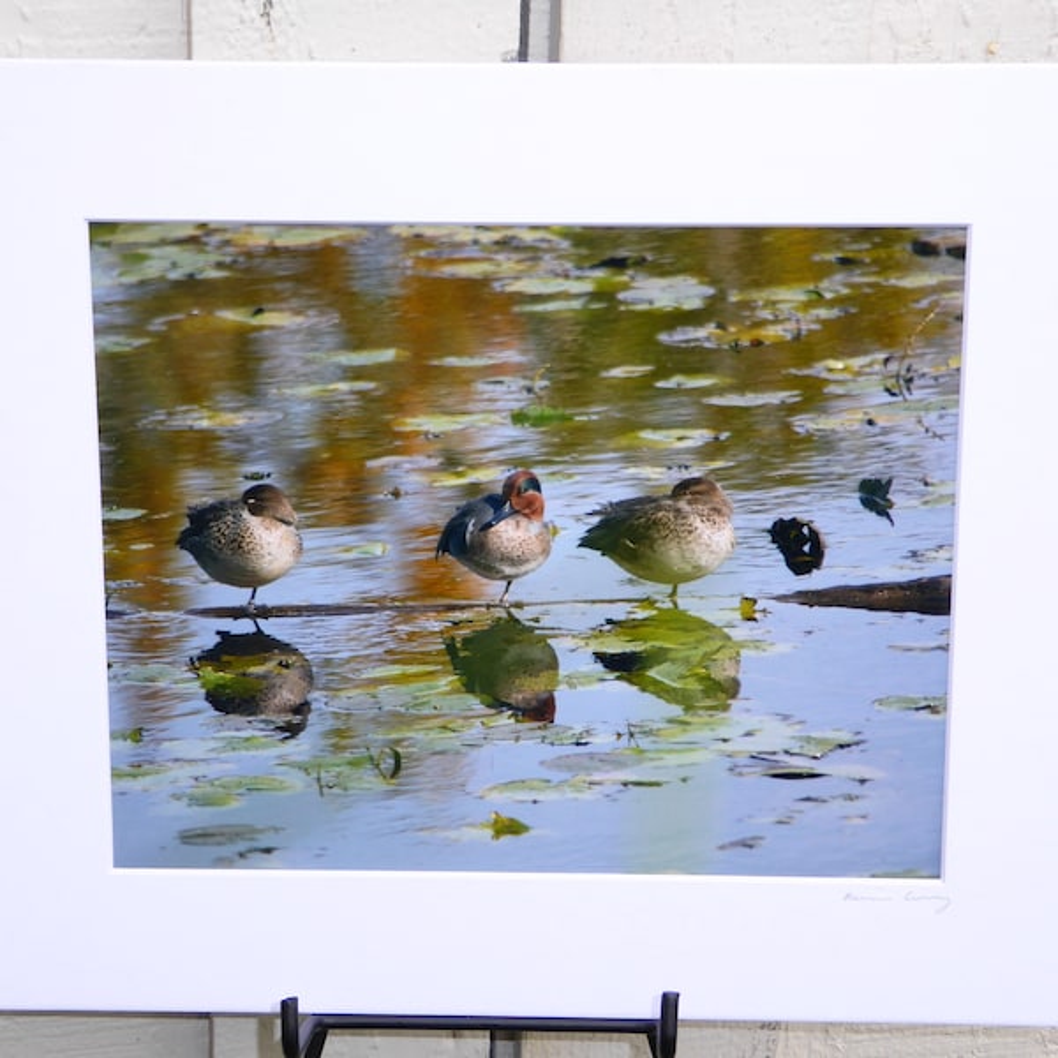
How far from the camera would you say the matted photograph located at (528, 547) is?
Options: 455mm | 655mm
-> 455mm
